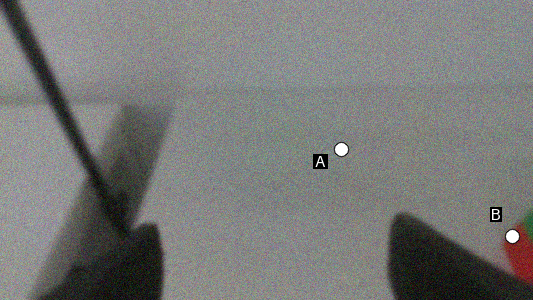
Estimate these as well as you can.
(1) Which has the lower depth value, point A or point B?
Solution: point B
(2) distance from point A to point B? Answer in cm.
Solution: 25.0
